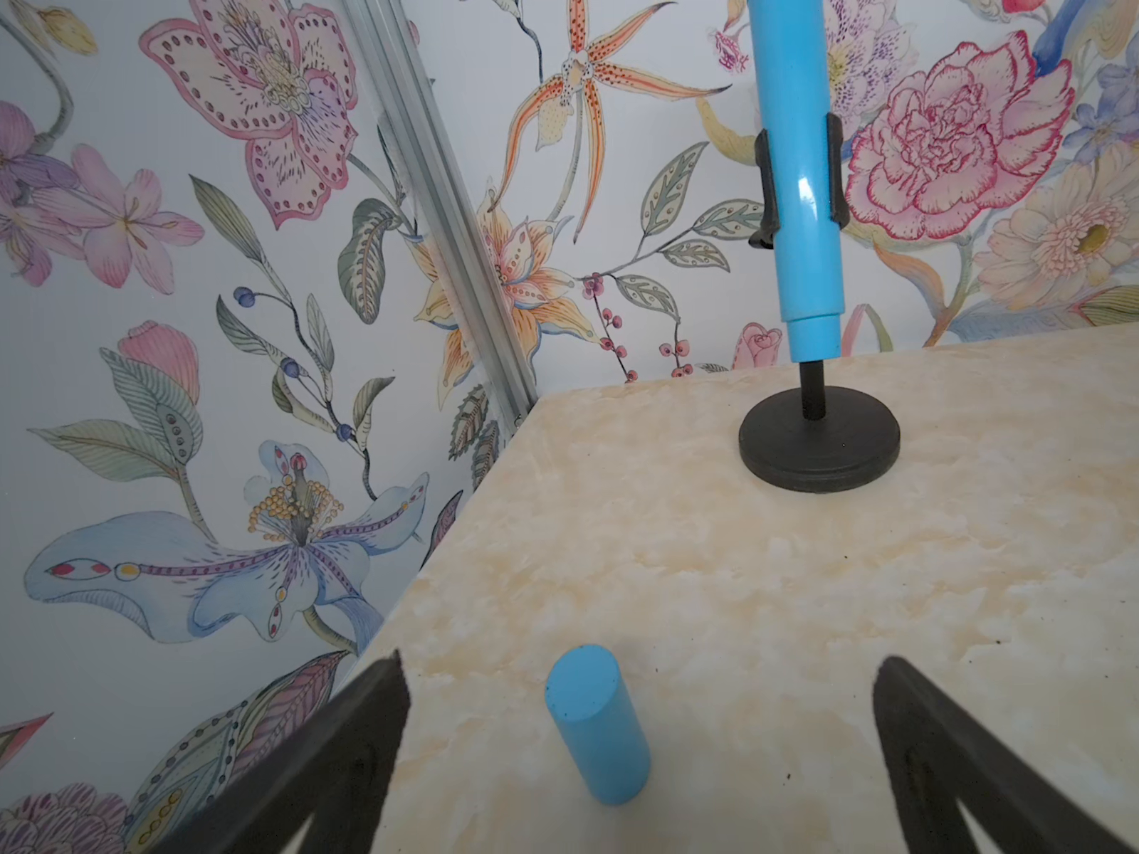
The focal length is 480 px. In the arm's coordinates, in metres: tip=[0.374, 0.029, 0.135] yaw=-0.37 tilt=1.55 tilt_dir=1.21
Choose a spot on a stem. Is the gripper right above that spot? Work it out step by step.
Stem: at (322, 630)
Going straight down, the gripper lands: below the image
Gap right in the image: about -0.260 m
Gap up in the image: about 0.169 m
Image right, in the arm's axes = (cos(yaw), sin(yaw)) = (cos(-0.37), sin(-0.37)) = (0.932, -0.362)
Image up, in the arm's axes = (-sin(yaw), cos(yaw)) = (0.362, 0.932)
Move = gap right * image right + gap up * image up = -0.260 * (0.932, -0.362) + 0.169 * (0.362, 0.932) = (-0.181, 0.252) m
Target = tip + move = (0.374, 0.029) + (-0.181, 0.252) = (0.193, 0.281) m
Distance to move = sqrt((-0.181)^2 + 0.252^2) = 0.310 m
Lined up (within 0.02 m)? 0.310 >= 0.02, so no
